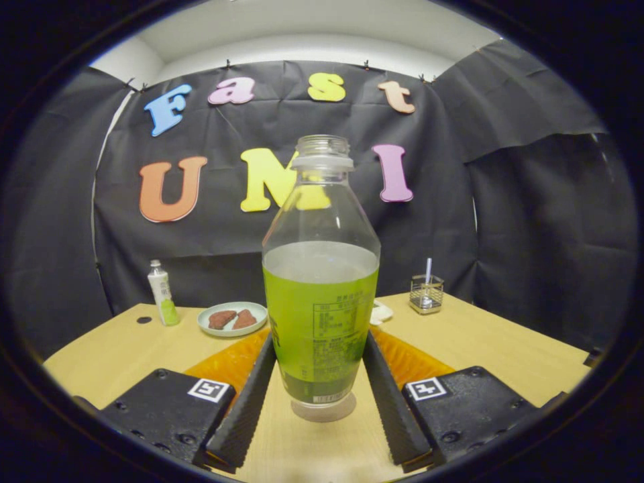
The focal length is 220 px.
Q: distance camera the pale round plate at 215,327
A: 0.454 m.
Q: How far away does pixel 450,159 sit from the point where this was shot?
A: 0.836 m.
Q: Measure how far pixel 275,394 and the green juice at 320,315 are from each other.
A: 0.283 m.
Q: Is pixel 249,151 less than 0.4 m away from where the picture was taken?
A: No.
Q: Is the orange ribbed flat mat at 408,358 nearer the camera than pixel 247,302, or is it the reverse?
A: The orange ribbed flat mat at 408,358.
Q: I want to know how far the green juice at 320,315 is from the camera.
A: 0.094 m.
